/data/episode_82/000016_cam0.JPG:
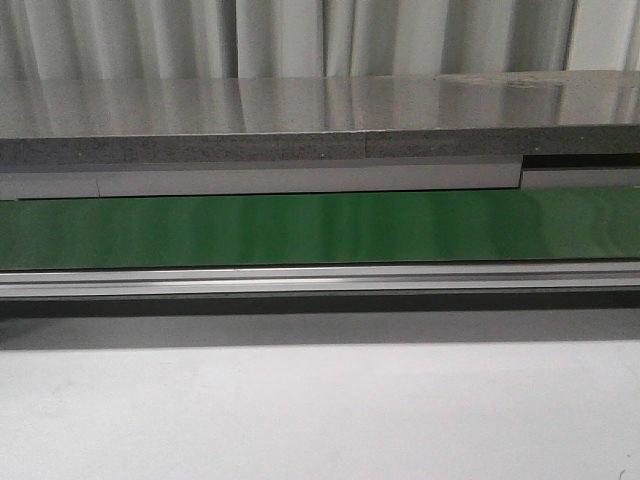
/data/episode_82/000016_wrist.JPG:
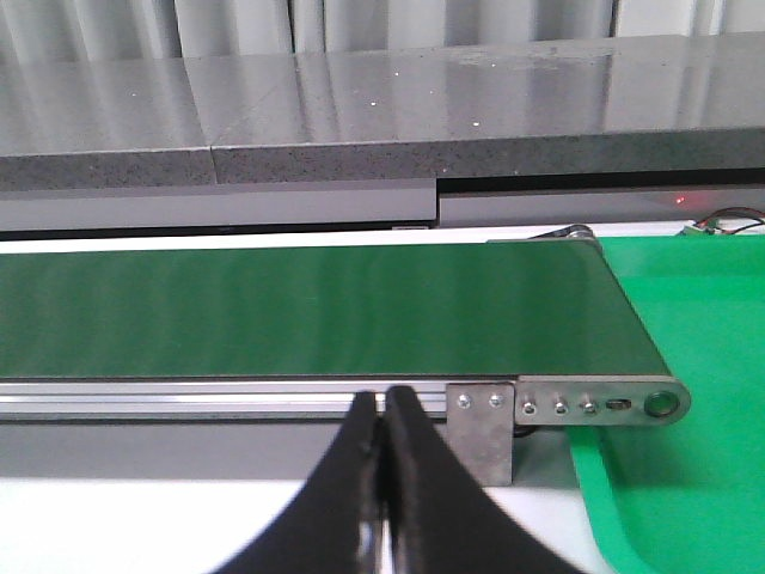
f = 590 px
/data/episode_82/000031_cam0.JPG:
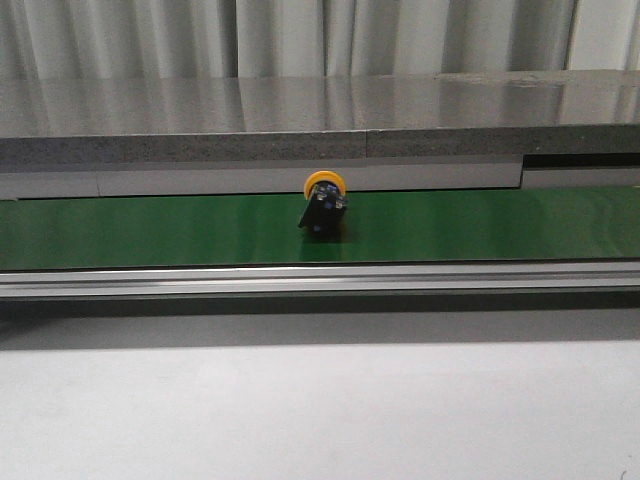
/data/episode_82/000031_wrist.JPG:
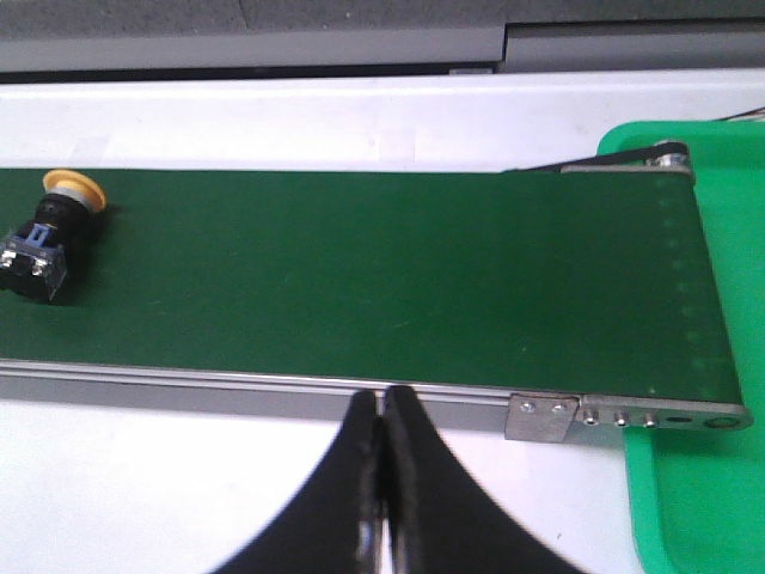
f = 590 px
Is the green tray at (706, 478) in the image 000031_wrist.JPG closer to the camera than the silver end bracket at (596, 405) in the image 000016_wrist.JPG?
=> No.
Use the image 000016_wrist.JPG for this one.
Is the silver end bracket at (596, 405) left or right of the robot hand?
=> Right.
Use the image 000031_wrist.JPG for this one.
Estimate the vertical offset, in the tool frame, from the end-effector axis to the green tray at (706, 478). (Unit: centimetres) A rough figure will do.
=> 15cm down.
